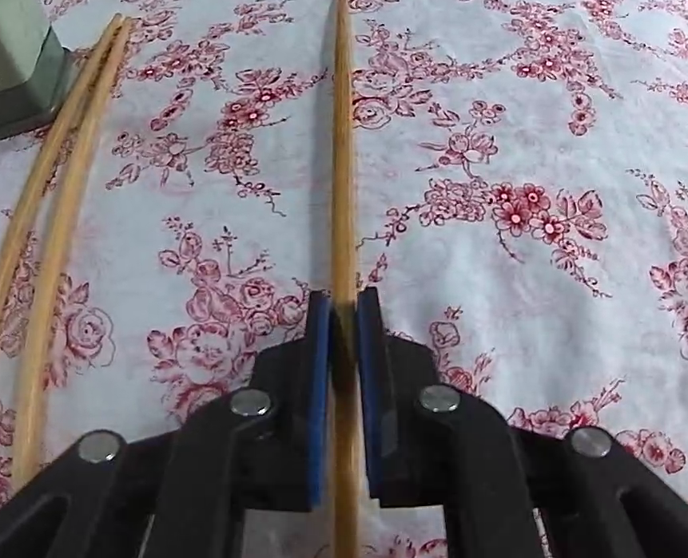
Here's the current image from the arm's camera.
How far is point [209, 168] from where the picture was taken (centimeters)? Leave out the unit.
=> 15.9
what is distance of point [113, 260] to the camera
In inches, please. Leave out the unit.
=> 5.6
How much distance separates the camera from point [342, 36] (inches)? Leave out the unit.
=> 7.4
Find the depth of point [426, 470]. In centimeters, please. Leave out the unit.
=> 7.2
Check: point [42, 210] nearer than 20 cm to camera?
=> yes
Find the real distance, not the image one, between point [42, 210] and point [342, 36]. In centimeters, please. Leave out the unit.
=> 14.0
